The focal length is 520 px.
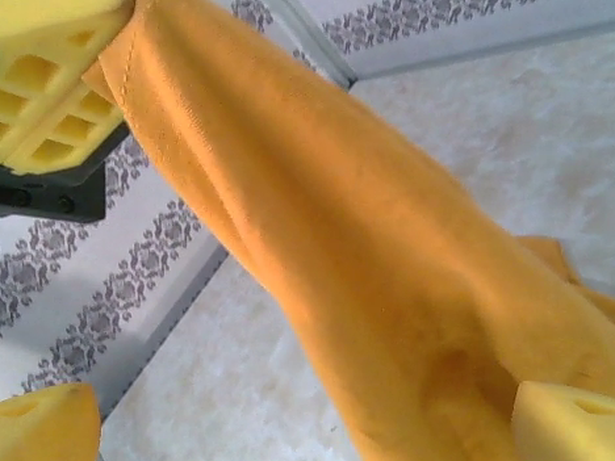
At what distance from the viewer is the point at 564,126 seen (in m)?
0.514

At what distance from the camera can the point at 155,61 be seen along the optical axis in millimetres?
116

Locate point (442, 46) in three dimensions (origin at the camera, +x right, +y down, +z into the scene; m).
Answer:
(0.206, -0.281, 0.779)

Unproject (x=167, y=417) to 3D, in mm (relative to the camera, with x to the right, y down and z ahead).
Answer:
(-172, 230, 640)

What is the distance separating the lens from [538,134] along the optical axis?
53.1 cm

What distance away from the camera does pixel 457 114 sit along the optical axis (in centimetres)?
64.6

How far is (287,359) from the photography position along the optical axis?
1.855ft

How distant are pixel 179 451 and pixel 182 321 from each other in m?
0.224

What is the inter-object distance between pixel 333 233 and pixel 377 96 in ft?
2.417

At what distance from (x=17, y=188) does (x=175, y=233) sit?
0.692 meters

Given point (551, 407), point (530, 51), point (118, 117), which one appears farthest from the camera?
point (530, 51)

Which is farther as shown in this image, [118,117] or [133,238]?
[133,238]

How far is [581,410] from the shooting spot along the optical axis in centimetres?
7.4

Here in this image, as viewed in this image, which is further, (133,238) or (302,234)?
(133,238)

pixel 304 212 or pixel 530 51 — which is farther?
pixel 530 51

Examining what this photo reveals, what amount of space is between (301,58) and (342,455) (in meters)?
0.709

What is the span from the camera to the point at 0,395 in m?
0.721

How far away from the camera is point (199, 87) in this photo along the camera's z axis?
0.389ft

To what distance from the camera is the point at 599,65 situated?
0.536m

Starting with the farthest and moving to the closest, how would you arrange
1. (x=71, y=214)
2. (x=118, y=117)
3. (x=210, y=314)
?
(x=210, y=314)
(x=71, y=214)
(x=118, y=117)

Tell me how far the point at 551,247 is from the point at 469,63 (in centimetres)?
37.7

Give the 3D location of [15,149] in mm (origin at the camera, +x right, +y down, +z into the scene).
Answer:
(-76, -21, 132)

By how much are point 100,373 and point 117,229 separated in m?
0.224
